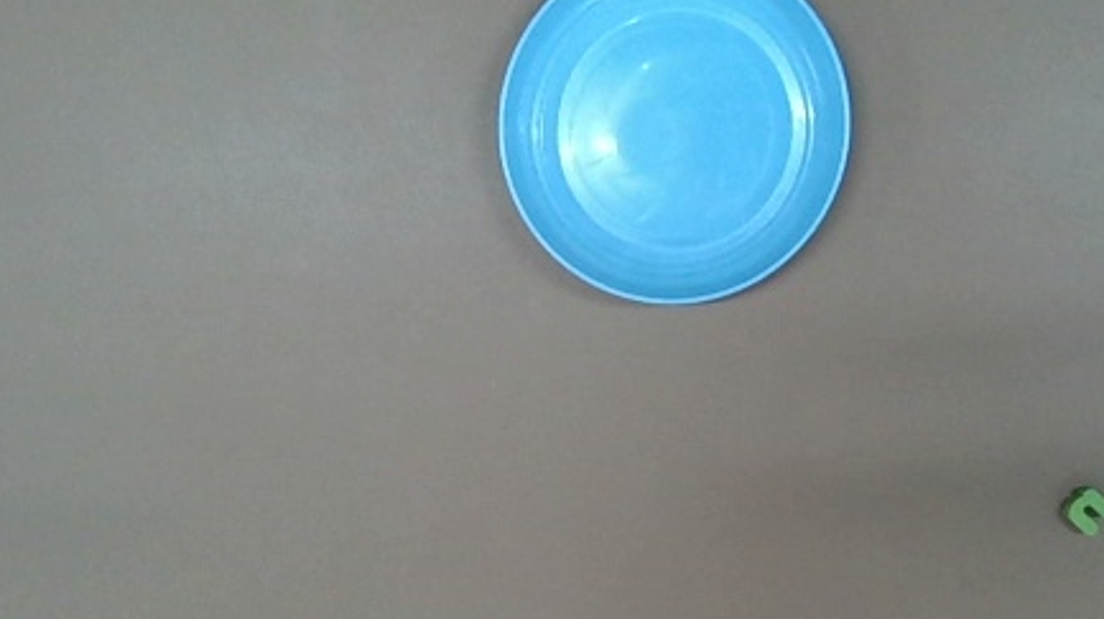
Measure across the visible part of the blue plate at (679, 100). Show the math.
Actual span ≈ 19.8 cm
Edge pixels: (501, 123), (850, 123)
Apparent span = 850 - 501 = 349 px
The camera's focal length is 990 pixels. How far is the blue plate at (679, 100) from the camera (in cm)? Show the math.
Distance from the camera = focal length * actual span / apparent span = 990 * 19.8 / 349 = 56.2 cm
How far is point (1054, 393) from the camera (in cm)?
59.9
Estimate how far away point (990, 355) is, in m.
0.597
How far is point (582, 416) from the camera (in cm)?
61.9
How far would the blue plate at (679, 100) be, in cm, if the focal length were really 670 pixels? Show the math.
Distance from the camera = focal length * actual span / apparent span = 670 * 19.8 / 349 = 38.0 cm
